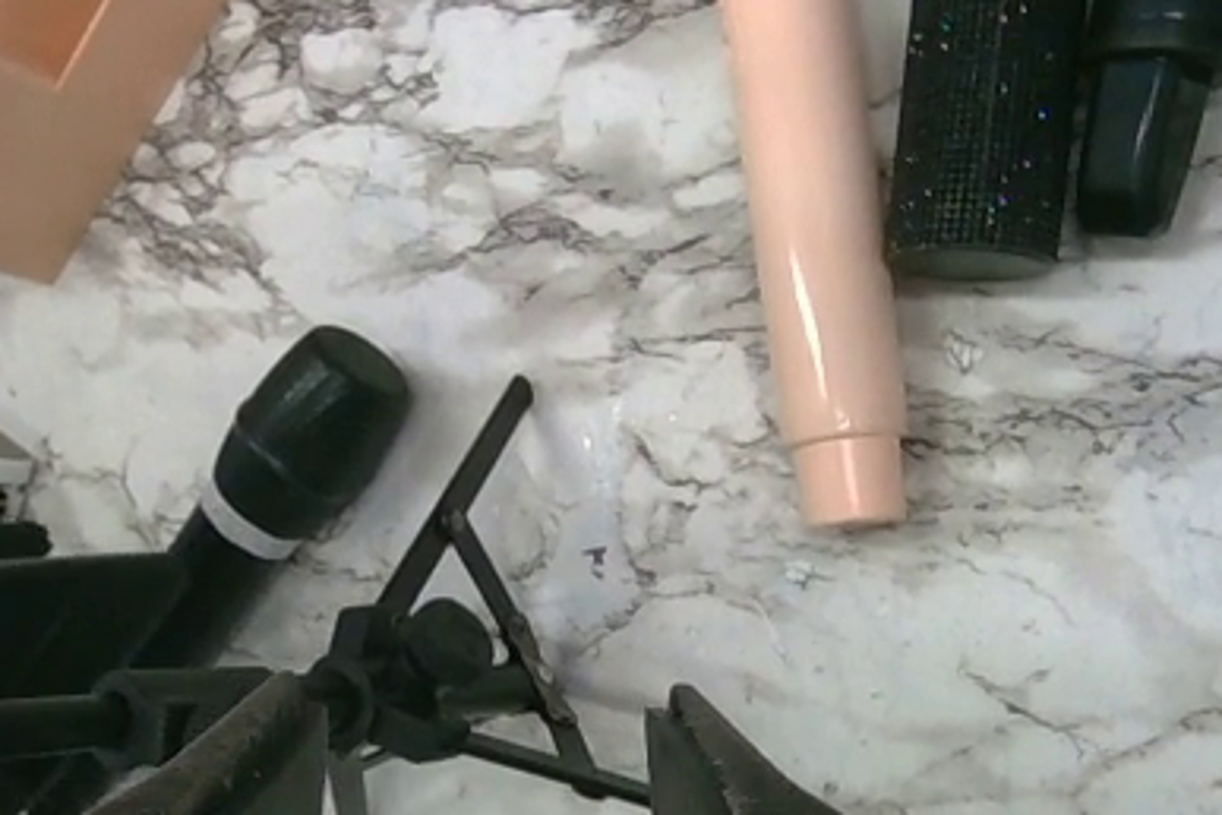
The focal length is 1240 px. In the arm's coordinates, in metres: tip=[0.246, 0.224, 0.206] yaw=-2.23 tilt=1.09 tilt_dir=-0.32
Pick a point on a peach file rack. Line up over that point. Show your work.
Peach file rack: pixel (67, 14)
Spot straight below the gripper: (938, 703)
Offset right in the picture ≈ -0.285 m
Offset up in the picture ≈ 0.255 m
Picture right, in the arm's axes = (cos(yaw), sin(yaw)) = (cos(-2.23), sin(-2.23)) = (-0.612, -0.790)
Picture up, in the arm's axes = (-sin(yaw), cos(yaw)) = (0.790, -0.612)
Move = offset right × picture right + offset up × picture up = -0.285 × (-0.612, -0.790) + 0.255 × (0.790, -0.612) = (0.376, 0.069) m
Target = tip + move = (0.246, 0.224) + (0.376, 0.069) = (0.622, 0.293) m
Distance to move = √(0.376² + 0.069²) = 0.382 m
Lined up to begin with (within 0.02 m)? 0.382 ≥ 0.02, so no
